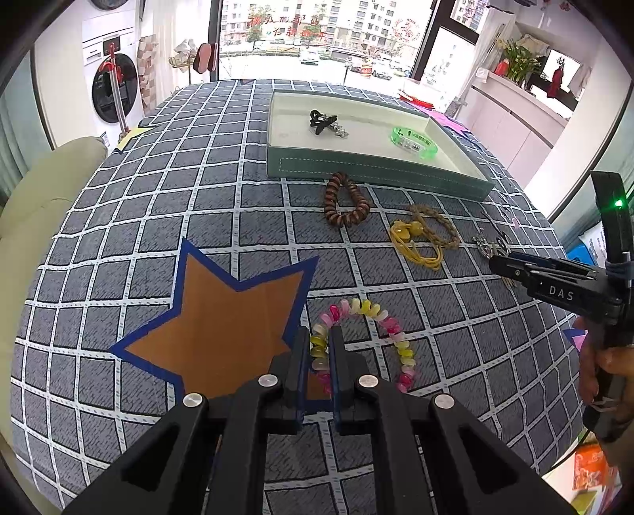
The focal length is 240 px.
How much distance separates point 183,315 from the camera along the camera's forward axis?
137mm

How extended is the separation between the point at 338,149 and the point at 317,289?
0.189 metres

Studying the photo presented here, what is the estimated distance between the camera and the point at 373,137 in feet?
1.001

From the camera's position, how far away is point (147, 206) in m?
0.180

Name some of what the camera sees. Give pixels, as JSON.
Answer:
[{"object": "pastel coil bracelet", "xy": [368, 340]}]

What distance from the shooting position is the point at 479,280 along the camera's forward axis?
0.195 meters

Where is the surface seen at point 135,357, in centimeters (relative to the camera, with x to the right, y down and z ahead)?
(-11.5, 5.4, 11.4)

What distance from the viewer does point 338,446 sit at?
11.1 cm

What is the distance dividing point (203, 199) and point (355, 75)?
2185mm

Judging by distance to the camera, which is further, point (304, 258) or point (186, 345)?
point (304, 258)

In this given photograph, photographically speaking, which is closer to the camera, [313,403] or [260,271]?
[313,403]

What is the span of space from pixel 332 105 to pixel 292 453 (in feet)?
1.412

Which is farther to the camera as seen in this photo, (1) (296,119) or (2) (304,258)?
(1) (296,119)

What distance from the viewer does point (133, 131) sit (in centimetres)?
26.0

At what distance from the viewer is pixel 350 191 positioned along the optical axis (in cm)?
21.6

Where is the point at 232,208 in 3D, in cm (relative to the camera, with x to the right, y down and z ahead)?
(-7.2, -5.2, 18.9)

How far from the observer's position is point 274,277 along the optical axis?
16.3 cm

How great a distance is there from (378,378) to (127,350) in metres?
0.149
